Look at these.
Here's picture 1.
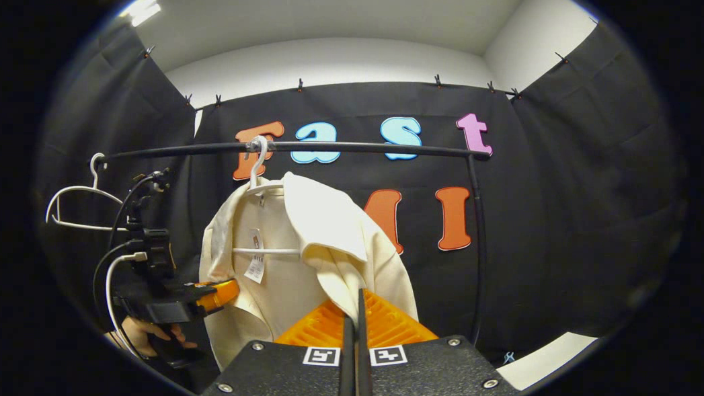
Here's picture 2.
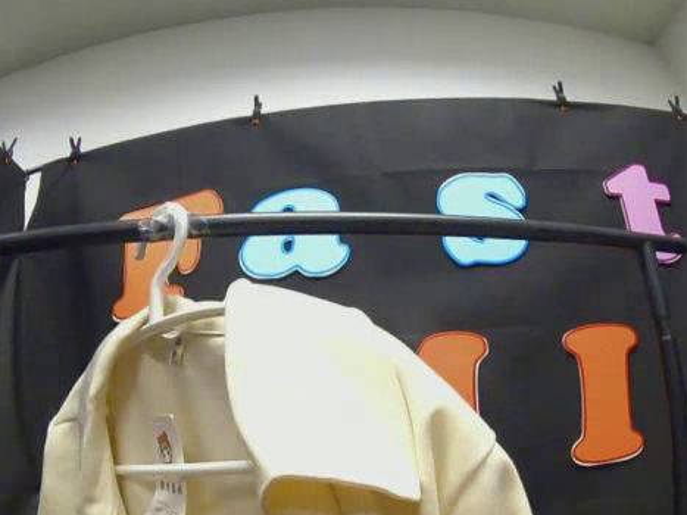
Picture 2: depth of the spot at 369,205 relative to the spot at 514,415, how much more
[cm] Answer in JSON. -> {"answer_cm": 30.0}
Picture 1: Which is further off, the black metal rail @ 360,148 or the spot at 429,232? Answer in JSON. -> {"answer": "spot at 429,232"}
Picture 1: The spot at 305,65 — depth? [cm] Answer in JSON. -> {"answer_cm": 141.3}
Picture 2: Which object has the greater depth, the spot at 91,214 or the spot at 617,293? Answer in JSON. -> {"answer": "spot at 91,214"}
